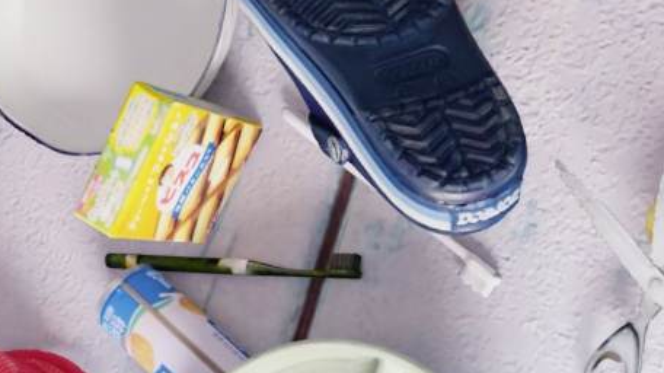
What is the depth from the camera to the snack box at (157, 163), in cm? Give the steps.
Edges: (200, 100), (135, 240)
True span across the view ~ 9.5 cm
Span in pixels = sqrt((200 - 135)**2 + (240 - 100)**2) = 154 px
Focal length ~ 1340 px
Distance = focal length * true span / span in pixels = 1340 * 9.5 / 154 = 82.7 cm
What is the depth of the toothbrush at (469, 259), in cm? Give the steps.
Edges: (282, 111), (494, 289)
True span across the view ~ 17.1 cm
Span in pixels = sqrt((494 - 282)**2 + (289 - 111)**2) = 277 px
Distance = focal length * true span / span in pixels = 1340 * 17.1 / 277 = 82.7 cm
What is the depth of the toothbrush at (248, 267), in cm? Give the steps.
Edges: (104, 265), (362, 265)
True span across the view ~ 16.9 cm
Span in pixels = 362 - 104 = 258 px
Distance = focal length * true span / span in pixels = 1340 * 16.9 / 258 = 87.8 cm
